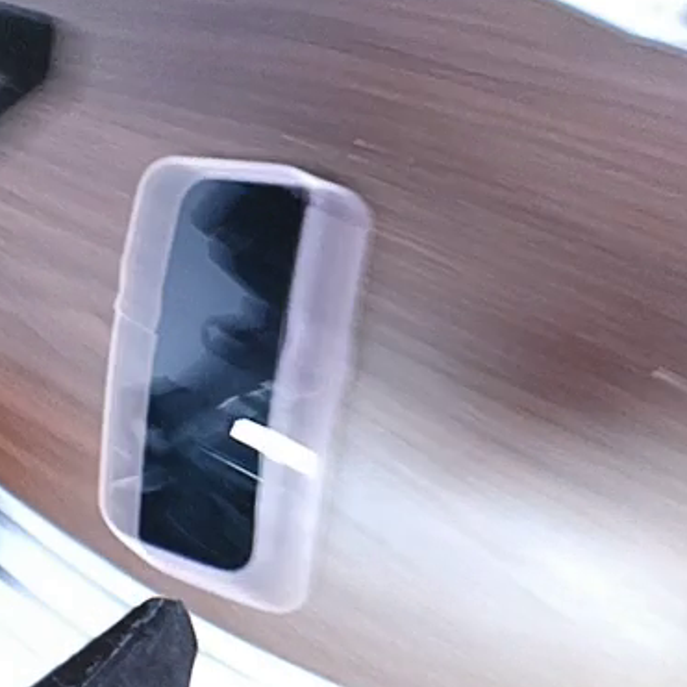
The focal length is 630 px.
Viewed through the wrist-mounted camera, the phone at column 245, row 252 is displaced vertically from the gripper's boresight by 1.6 cm up.
The sideways correction needed to align the end effector with the phone at column 245, row 252 is 7.2 cm to the left.
Only counting the approach direction, the phone at column 245, row 252 is forward of the fingertip plane by 15.0 cm.
